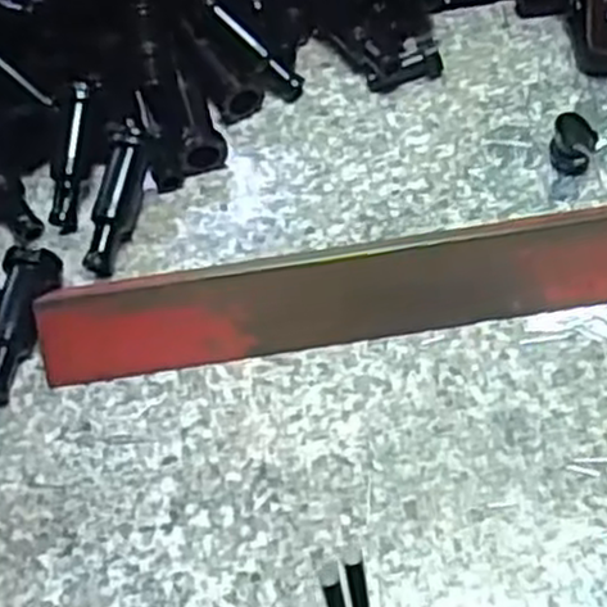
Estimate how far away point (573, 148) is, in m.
0.423
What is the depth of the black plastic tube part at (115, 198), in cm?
43.4
